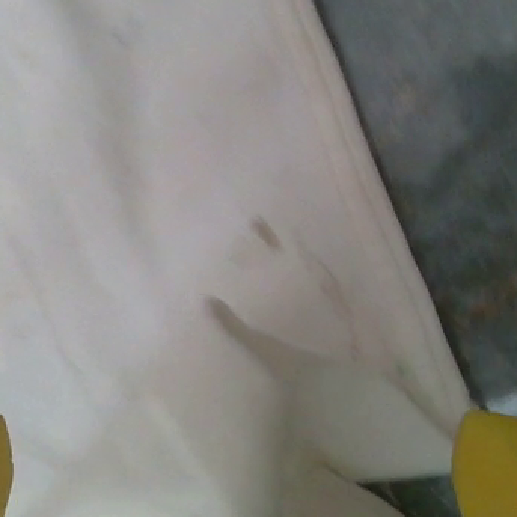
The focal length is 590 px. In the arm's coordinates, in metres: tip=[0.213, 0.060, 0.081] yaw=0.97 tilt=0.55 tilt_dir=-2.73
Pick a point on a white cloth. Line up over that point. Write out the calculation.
White cloth: at (97, 33)
Going straight down, the gripper lands at: (348, 316)
Gap right in the picture ≈ -0.075 m
Gap up in the picture ≈ 0.074 m
Picture right, in the arm's axes = (cos(yaw), sin(yaw)) = (cos(0.97), sin(0.97)) = (0.565, 0.825)
Picture up, in the arm's axes = (-sin(yaw), cos(yaw)) = (-0.825, 0.565)
Move = gap right × picture right + gap up × picture up = -0.075 × (0.565, 0.825) + 0.074 × (-0.825, 0.565) = (-0.103, -0.020) m
Goal = tip + move = (0.213, 0.060) + (-0.103, -0.020) = (0.110, 0.040) m
Distance to move = √((-0.103)² + (-0.020)²) = 0.105 m
Already lined up (within 0.02 m)? 0.105 ≥ 0.02, so no
